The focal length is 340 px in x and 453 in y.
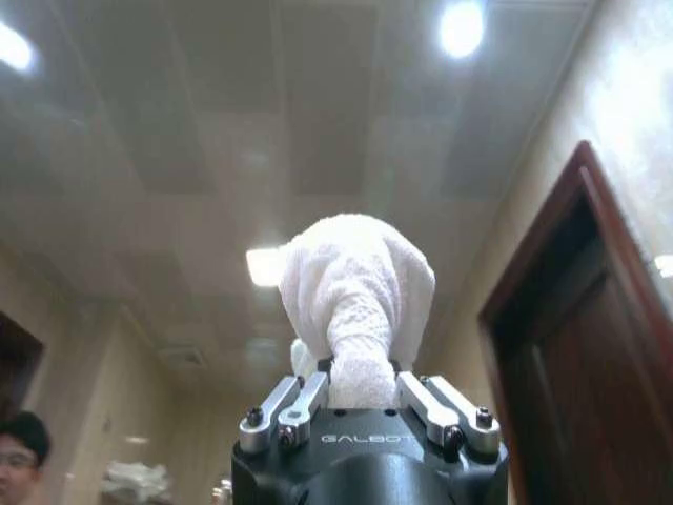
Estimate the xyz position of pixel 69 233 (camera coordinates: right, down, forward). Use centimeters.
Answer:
(-116.7, -7.5, 148.3)

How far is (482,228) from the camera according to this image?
1475mm

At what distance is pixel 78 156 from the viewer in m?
1.211

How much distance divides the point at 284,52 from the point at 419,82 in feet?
1.324

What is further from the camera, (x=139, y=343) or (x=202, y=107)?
(x=139, y=343)

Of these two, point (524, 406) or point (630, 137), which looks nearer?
point (630, 137)

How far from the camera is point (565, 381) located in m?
1.144

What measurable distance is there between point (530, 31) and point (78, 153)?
58.40 inches

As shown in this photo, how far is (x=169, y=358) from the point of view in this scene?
2.333 meters

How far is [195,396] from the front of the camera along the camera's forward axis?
103.94 inches

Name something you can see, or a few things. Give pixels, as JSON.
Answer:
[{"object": "towel", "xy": [358, 287]}]

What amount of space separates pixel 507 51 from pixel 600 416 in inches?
33.16

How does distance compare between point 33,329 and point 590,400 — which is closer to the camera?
point 590,400

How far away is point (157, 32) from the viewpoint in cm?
92.9

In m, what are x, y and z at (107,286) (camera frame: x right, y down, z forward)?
(-1.190, 0.119, 1.763)

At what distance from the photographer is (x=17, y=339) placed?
1614 mm

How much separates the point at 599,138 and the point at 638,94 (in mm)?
123

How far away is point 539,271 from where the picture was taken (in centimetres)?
119.1
